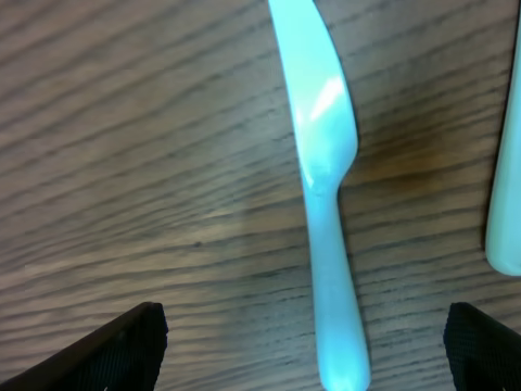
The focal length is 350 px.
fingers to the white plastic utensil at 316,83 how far 3.2 in
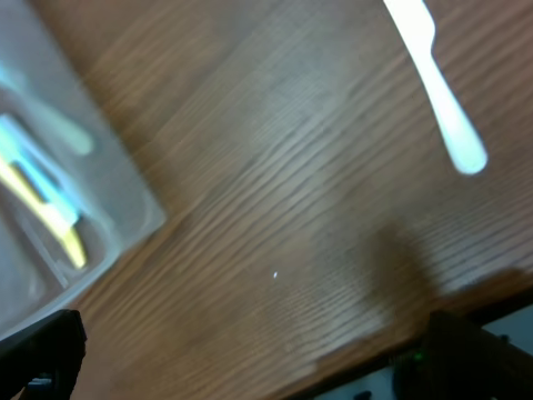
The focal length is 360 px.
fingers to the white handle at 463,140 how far 9.8 in
